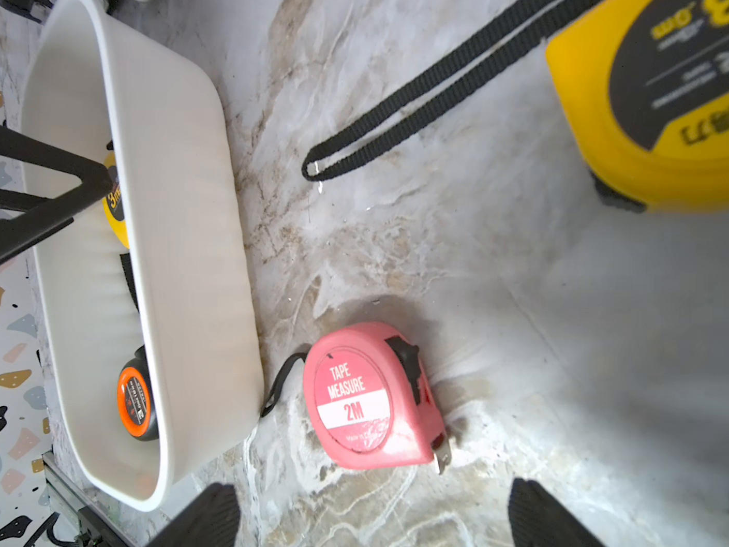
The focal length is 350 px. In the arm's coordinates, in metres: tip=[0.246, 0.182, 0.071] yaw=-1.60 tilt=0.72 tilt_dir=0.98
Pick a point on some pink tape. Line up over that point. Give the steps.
Pink tape: pixel (365, 400)
Going straight down, the gripper lands at: (462, 423)
Offset right in the picture ≈ -0.033 m
Offset up in the picture ≈ 0.008 m
Picture right, in the arm's axes = (cos(yaw), sin(yaw)) = (cos(-1.60), sin(-1.60)) = (-0.029, -1.000)
Picture up, in the arm's axes = (-sin(yaw), cos(yaw)) = (1.000, -0.029)
Move = offset right * picture right + offset up * picture up = -0.033 * (-0.029, -1.000) + 0.008 * (1.000, -0.029) = (0.009, 0.033) m
Target = tip + move = (0.246, 0.182) + (0.009, 0.033) = (0.255, 0.215) m
Length of the move = sqrt(0.009^2 + 0.033^2) = 0.034 m
Lined up to begin with (within 0.02 m)? 0.034 >= 0.02, so no
